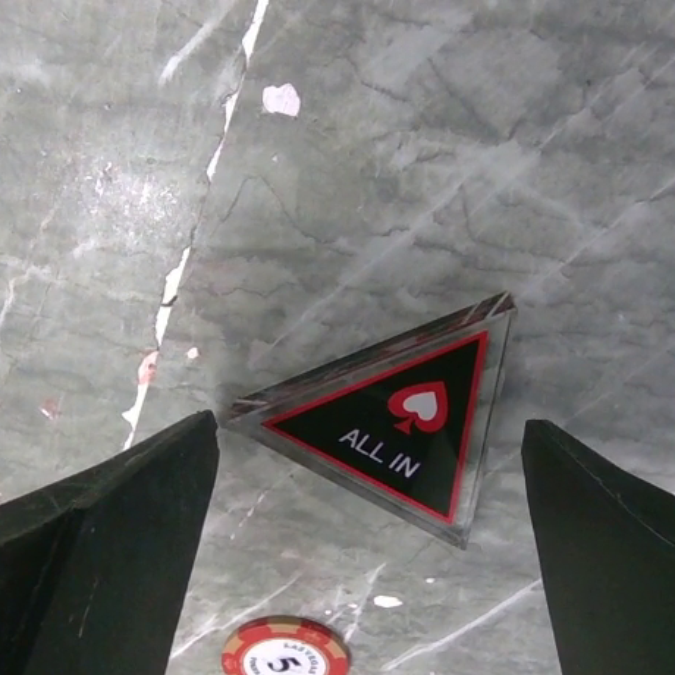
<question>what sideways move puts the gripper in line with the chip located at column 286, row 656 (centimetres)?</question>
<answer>left by 2.7</answer>
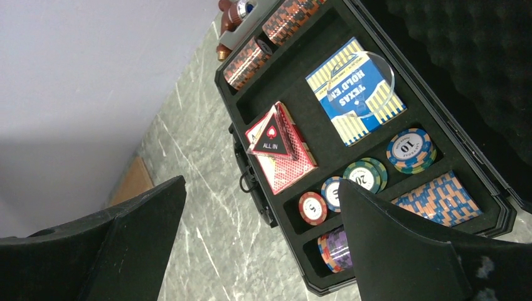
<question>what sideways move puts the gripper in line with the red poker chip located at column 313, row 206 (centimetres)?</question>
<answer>right by 5.5</answer>
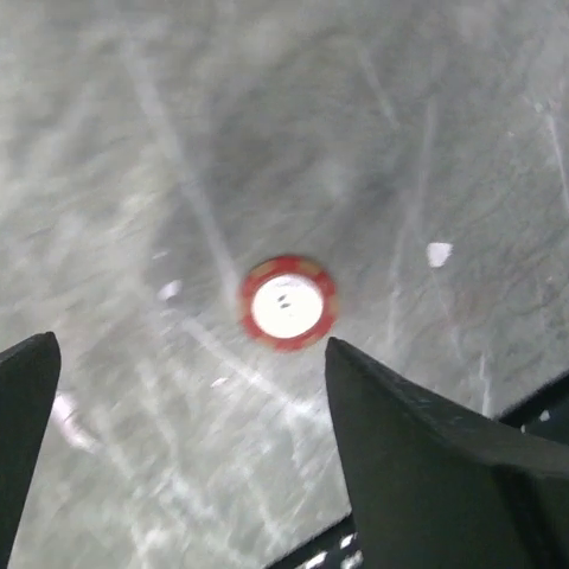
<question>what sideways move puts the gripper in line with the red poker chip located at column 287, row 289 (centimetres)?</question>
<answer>right by 3.6</answer>
